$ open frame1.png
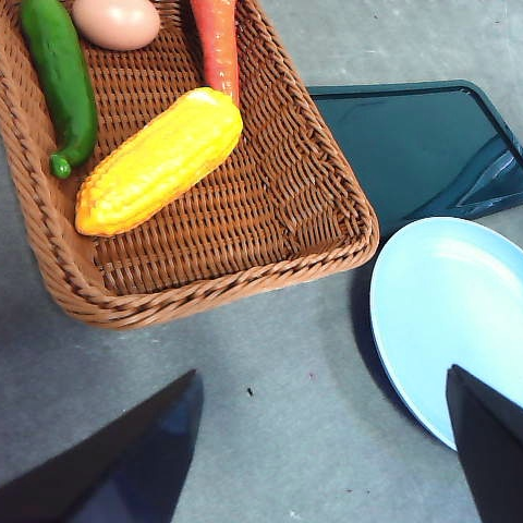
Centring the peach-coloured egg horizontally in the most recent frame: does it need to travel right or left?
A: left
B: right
B
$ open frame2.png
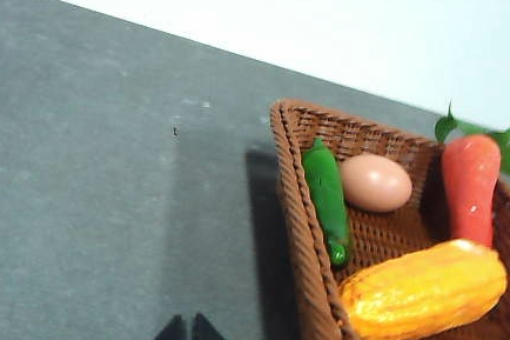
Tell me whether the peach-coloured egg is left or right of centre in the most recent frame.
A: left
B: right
B
